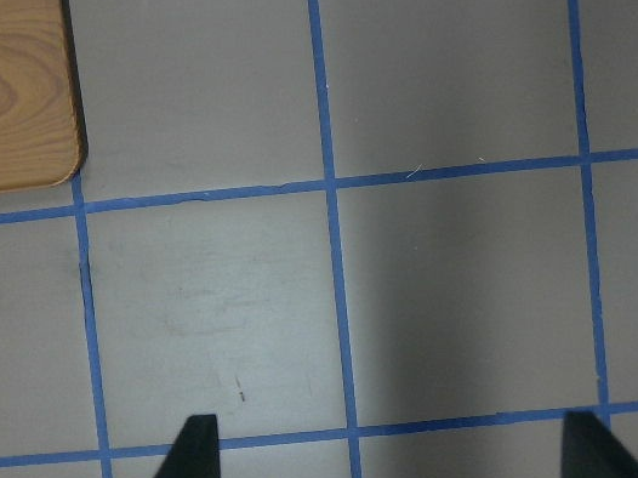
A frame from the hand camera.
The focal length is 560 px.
<question>Give the depth of pixel (581, 335) relative to the camera. Report lengths in centimetres. Round it. Answer in JSON.</question>
<answer>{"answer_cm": 52}</answer>
<question>Estimate depth: pixel (489, 7). Report lengths in centimetres. Round it. Answer in JSON.</question>
<answer>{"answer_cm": 51}</answer>
<question>i need the depth for pixel (348, 21)
Report lengths in centimetres. Round it. Answer in JSON.</question>
<answer>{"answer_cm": 52}</answer>
<question>does the camera sit more than 37 centimetres from pixel (326, 299)
Answer in JSON.</question>
<answer>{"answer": true}</answer>
<question>How far is pixel (326, 299) from pixel (268, 373)? Report lengths in centimetres. Round it. Answer in JSON.</question>
<answer>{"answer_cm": 9}</answer>
<question>Depth reading at pixel (268, 373)? Report lengths in centimetres. Round it. Answer in JSON.</question>
<answer>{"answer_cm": 54}</answer>
